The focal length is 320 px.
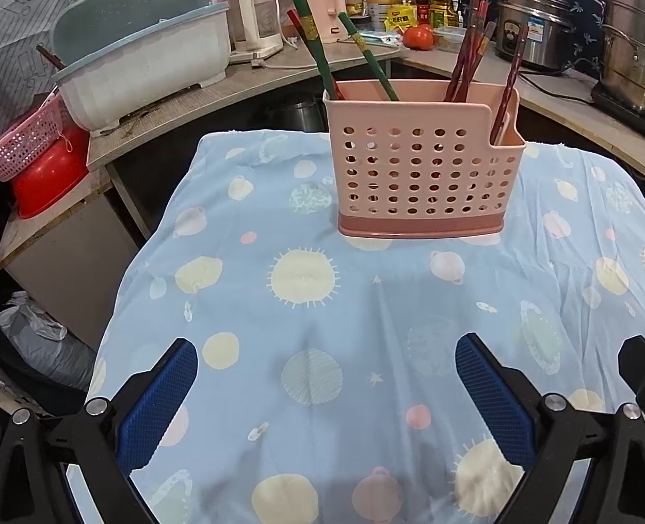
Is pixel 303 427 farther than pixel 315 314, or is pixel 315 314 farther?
pixel 315 314

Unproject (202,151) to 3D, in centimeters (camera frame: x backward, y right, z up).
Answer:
(-46.4, -19.5, 17.6)

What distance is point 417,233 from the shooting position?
315 mm

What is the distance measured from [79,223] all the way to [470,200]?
69.6 centimetres

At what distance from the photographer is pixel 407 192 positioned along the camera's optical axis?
0.282m

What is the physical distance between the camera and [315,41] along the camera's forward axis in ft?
0.582

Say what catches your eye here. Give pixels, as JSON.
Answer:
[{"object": "gold band", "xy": [310, 28]}]

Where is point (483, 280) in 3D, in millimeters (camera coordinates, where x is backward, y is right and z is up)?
(-272, 152, -19)

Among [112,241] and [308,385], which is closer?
[308,385]

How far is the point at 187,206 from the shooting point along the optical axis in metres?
0.389

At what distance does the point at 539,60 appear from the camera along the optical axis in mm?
621

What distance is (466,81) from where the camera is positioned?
236mm

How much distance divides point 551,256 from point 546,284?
0.137ft

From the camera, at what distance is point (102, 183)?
20.62 inches

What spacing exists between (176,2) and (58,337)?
91.7 centimetres

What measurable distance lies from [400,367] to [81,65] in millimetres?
684

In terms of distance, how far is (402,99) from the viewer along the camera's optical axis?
0.267m

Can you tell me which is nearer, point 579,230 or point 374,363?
point 374,363
